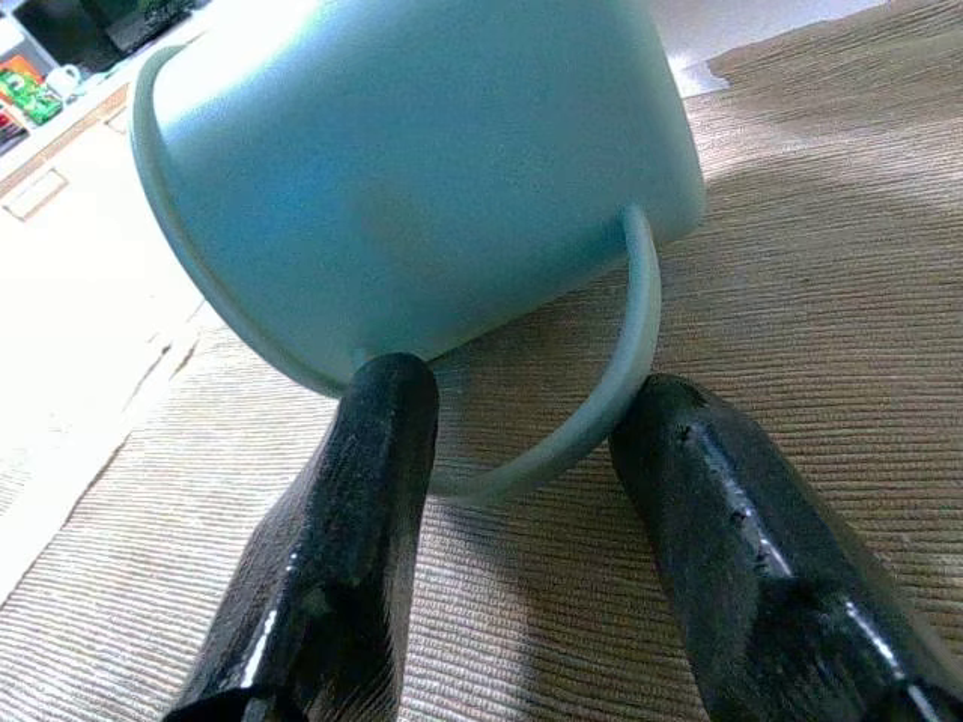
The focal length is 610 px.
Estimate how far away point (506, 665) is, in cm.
8.7
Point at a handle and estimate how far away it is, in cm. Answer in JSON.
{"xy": [593, 420], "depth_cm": 9.0}
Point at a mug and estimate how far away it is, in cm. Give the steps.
Pixel: (379, 176)
Edge pixels: (175, 250), (653, 250)
Apparent span = 653 - 175 = 478 px
Physical span ≈ 7.5 cm
Distance = focal length · physical span / apparent span = 610 · 7.5 / 478 = 9.6 cm
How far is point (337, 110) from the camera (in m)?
0.09
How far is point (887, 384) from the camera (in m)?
0.09
